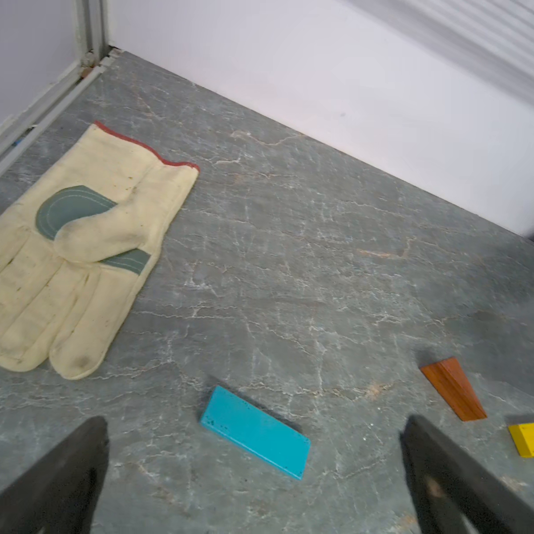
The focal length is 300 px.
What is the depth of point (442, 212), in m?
0.523
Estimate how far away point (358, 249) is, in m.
0.407
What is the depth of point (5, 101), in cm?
36.1
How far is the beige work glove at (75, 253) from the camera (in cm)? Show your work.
Physical size ~ 13.6 cm
Endpoints: (2, 213), (140, 289)
Size in pixels = sqrt((140 - 2)**2 + (289 - 213)**2) = 158 px
Distance from the camera = focal length * physical size / size in pixels = 300 * 13.6 / 158 = 25.8 cm
